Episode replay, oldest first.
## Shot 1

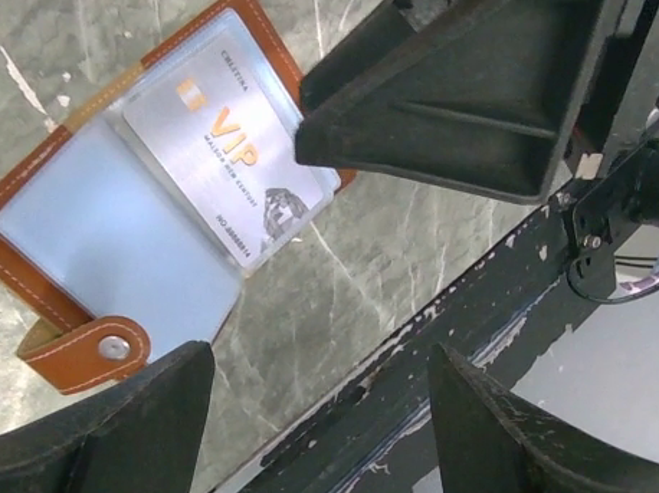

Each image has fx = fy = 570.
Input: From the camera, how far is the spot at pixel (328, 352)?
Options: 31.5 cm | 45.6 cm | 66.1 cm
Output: 31.5 cm
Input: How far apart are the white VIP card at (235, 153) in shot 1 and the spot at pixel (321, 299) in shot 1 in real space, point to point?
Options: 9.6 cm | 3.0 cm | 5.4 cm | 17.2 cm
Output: 9.6 cm
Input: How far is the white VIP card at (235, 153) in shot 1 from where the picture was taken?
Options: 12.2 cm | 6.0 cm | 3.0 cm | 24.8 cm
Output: 24.8 cm
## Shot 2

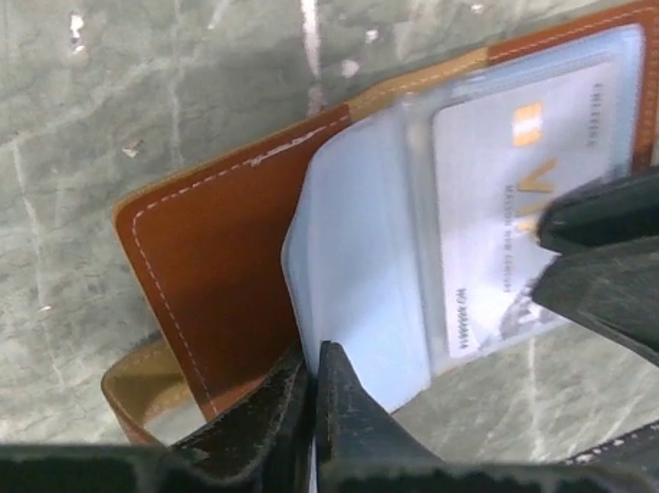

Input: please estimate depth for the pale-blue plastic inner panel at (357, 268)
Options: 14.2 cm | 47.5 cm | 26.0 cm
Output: 14.2 cm
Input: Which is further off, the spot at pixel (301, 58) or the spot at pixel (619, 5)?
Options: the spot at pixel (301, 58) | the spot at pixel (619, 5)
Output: the spot at pixel (619, 5)
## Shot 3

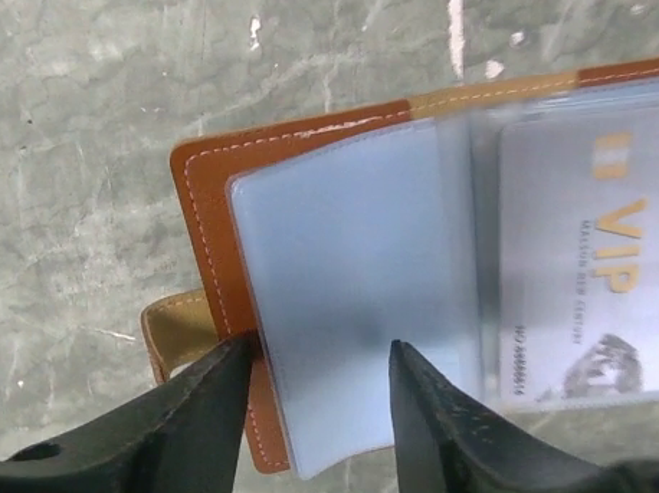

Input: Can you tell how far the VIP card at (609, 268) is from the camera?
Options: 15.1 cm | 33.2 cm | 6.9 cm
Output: 15.1 cm
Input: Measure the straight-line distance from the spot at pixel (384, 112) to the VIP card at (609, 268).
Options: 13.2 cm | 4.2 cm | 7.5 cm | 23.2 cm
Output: 7.5 cm
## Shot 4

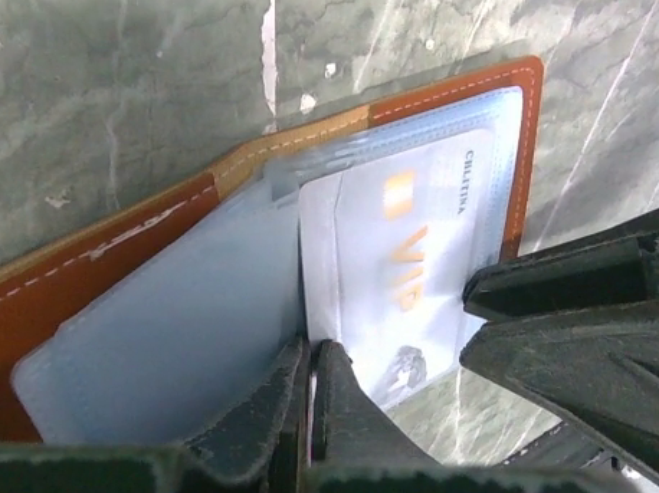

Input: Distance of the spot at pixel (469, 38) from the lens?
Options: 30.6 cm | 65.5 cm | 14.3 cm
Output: 14.3 cm
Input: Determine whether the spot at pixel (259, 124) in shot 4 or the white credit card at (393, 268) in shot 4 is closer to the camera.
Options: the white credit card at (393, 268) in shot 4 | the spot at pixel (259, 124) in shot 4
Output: the spot at pixel (259, 124) in shot 4
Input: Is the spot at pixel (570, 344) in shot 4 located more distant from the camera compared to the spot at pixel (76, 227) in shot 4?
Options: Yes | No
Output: Yes
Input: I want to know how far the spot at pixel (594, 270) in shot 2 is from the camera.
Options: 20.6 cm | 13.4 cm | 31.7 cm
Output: 13.4 cm
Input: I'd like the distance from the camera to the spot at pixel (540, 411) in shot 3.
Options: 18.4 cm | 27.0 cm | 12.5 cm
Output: 18.4 cm
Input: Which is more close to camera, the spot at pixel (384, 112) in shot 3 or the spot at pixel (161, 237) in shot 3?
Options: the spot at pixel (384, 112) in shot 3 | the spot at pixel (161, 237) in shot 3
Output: the spot at pixel (384, 112) in shot 3
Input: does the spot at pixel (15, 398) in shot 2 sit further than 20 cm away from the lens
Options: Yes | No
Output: No
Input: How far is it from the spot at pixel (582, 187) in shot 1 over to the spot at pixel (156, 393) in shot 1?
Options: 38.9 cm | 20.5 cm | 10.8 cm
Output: 38.9 cm
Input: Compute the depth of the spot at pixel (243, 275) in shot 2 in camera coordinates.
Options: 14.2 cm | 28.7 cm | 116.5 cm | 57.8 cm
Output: 14.2 cm
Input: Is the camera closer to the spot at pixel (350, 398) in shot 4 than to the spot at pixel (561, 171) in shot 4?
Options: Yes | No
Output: Yes
